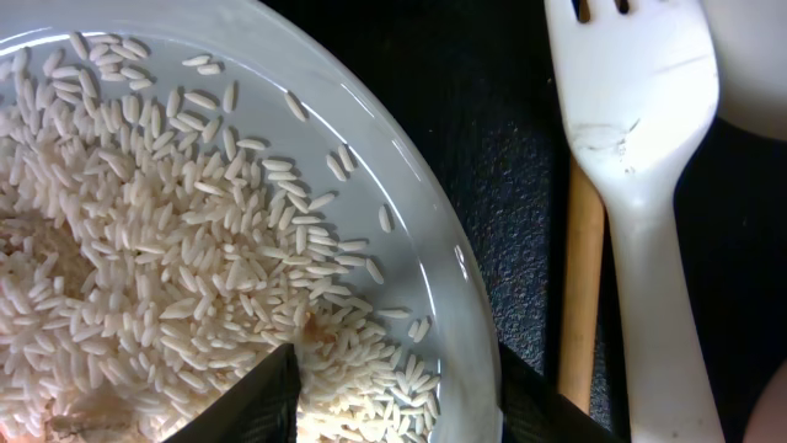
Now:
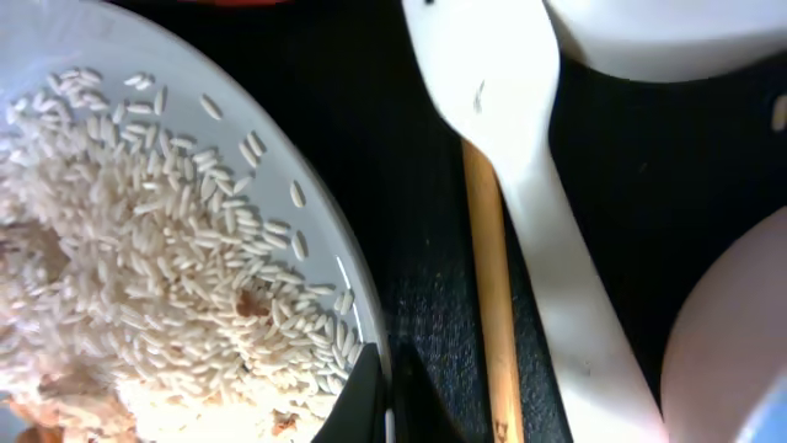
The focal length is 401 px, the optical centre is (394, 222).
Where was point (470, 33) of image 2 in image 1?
[631, 65]
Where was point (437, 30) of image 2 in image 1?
[592, 54]
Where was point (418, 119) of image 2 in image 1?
[521, 146]
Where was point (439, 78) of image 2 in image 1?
[584, 109]
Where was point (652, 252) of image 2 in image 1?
[748, 316]
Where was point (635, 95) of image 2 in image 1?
[761, 152]
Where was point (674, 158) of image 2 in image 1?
out of view
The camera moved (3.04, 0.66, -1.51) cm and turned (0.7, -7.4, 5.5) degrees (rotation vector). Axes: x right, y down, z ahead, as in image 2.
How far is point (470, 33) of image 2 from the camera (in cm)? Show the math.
Match in image 1: (631, 65)
Lens distortion: small
Corrected for the turn = (631, 65) rotated by (-0.7, 7.4, -5.5) degrees = (687, 31)
Disparity in x = 687 - 470 = 217 px
Pixels from centre = 687 - 394 = 293 px
Depth = (focal length * move right - pixels from centre * move ahead) / disparity = (401 * 3.04 - 293 * (-1.51)) / 217 = (1219.04 - (-442.43)) / 217 = 1661.47 / 217 = 7.7 cm
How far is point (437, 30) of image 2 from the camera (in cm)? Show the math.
Match in image 1: (592, 54)
Lens distortion: small
Corrected for the turn = (592, 54) rotated by (-0.7, 7.4, -5.5) degrees = (641, 26)
Disparity in x = 641 - 437 = 204 px
Pixels from centre = 641 - 394 = 247 px
Depth = (focal length * move right - pixels from centre * move ahead) / disparity = (401 * 3.04 - 247 * (-1.51)) / 204 = (1219.04 - (-372.97)) / 204 = 1592.01 / 204 = 7.8 cm
